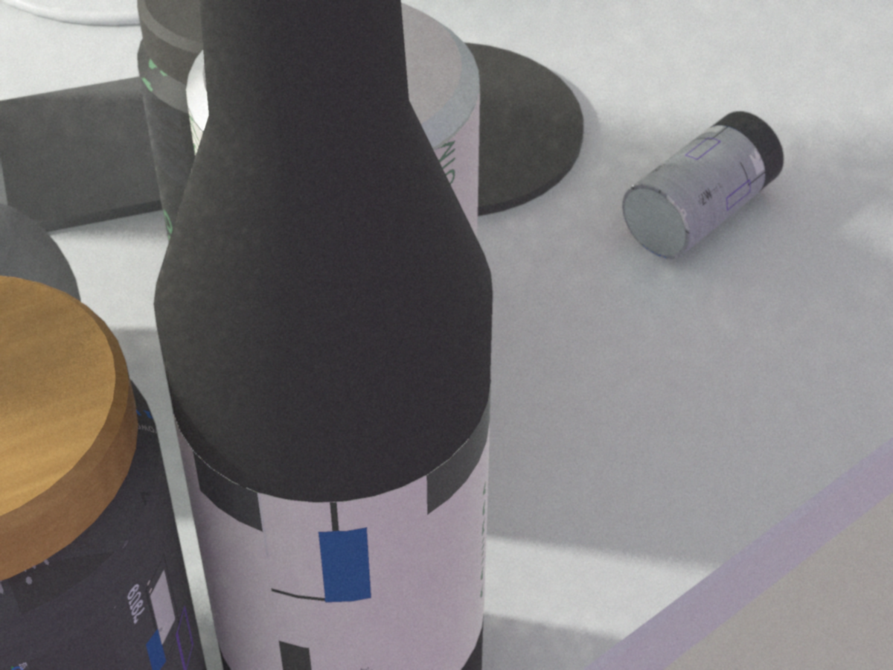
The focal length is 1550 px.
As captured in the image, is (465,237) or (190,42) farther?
(190,42)

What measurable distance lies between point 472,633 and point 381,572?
0.167 feet

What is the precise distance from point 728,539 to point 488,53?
21.8 cm

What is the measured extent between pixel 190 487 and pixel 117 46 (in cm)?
30.5

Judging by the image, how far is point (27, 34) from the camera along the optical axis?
0.563 m

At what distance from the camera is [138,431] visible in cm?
28.2

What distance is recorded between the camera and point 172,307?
10.26 inches

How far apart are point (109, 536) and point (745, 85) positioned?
1.124 ft

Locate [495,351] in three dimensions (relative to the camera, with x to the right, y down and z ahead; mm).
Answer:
(14, 5, 453)

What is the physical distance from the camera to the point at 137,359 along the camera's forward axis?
0.451m

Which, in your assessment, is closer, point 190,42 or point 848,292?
point 190,42

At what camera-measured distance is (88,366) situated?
27.0cm

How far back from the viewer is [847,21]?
0.569 meters

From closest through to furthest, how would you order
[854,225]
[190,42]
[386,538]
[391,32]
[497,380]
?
[391,32] < [386,538] < [190,42] < [497,380] < [854,225]

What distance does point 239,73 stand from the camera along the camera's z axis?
0.225 meters

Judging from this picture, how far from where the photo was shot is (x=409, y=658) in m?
0.313

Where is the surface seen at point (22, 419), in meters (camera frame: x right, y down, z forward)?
(-0.072, 0.014, 0.261)

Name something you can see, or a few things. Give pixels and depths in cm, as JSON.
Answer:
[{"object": "tile", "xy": [79, 155], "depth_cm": 50.9}]
